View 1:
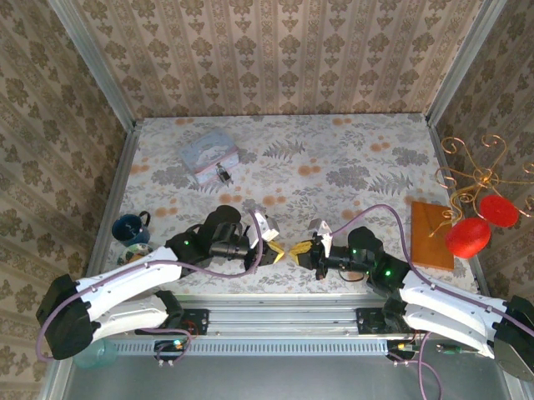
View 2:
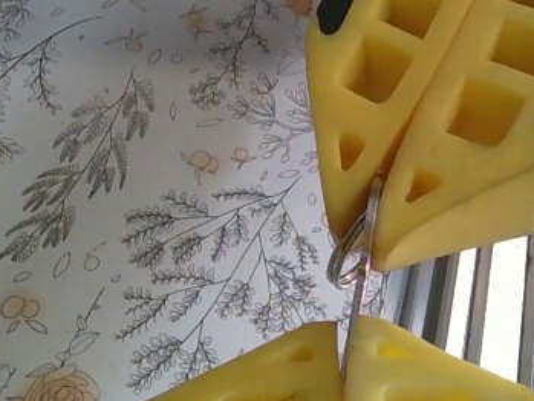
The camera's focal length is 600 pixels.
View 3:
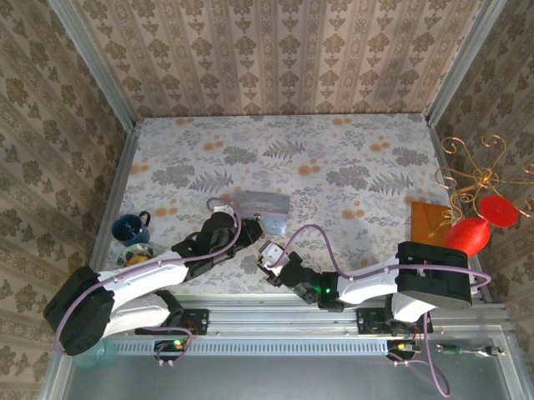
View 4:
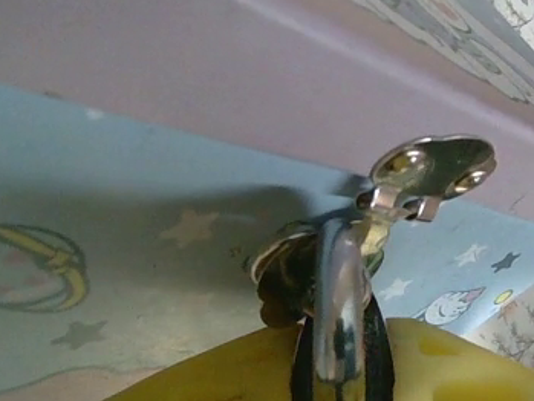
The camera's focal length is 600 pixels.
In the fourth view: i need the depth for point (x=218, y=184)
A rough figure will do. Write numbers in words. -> Seventy-three millimetres
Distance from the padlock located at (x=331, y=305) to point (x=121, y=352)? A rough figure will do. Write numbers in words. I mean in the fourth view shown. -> Forty-four millimetres
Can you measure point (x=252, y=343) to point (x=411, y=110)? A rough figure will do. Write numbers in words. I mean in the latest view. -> Forty-one millimetres
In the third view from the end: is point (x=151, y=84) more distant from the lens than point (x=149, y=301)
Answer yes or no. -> Yes
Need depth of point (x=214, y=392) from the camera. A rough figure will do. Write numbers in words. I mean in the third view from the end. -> Seventy-five millimetres
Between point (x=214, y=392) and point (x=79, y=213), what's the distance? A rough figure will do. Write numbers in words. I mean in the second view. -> Two hundred nine millimetres
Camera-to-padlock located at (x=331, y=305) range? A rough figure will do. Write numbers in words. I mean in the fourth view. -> Sixty-nine millimetres
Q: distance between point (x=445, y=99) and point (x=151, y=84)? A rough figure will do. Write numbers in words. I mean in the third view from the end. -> Two hundred thirty-two millimetres
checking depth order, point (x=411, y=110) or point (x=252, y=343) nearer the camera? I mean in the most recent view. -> Point (x=411, y=110)
